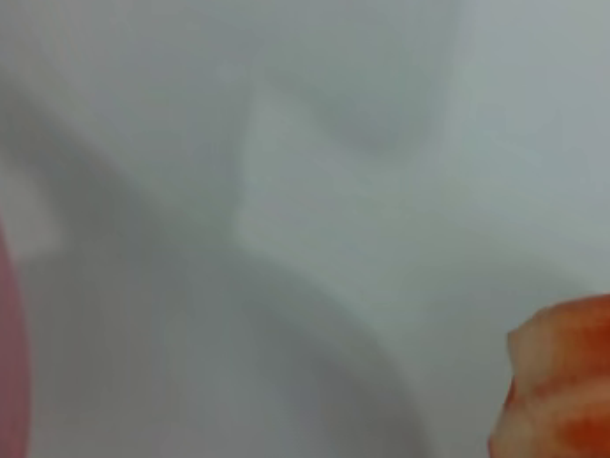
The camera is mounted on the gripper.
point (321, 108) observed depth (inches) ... 11.9
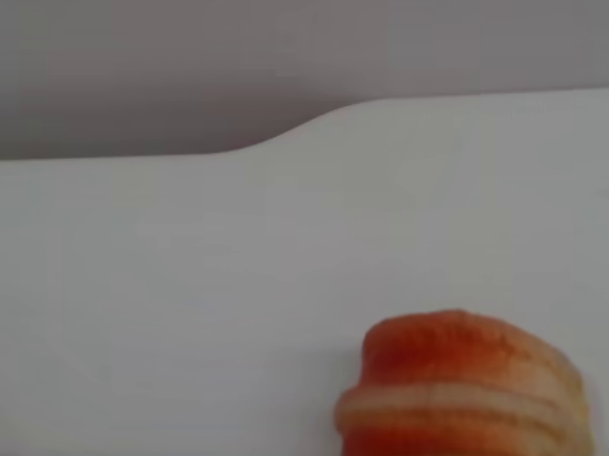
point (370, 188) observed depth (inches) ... 11.3
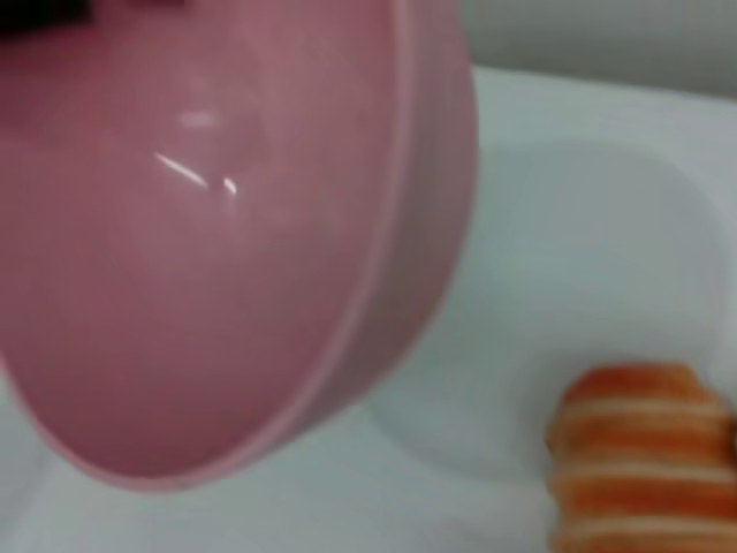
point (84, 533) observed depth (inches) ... 12.4
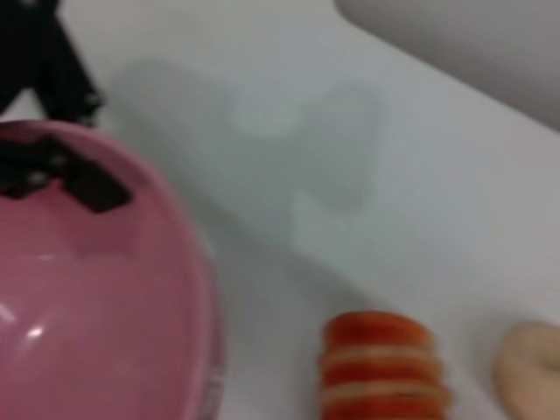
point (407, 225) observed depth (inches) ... 12.4
